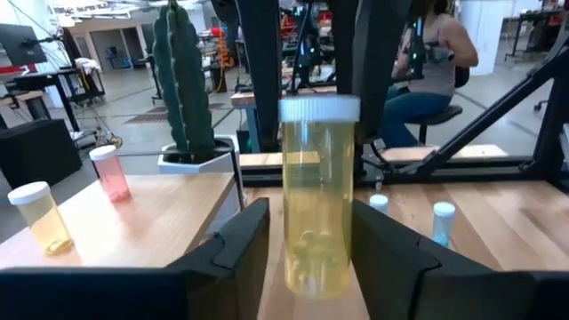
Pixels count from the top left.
depth to the yellow bottle at (317, 178): 92 mm.
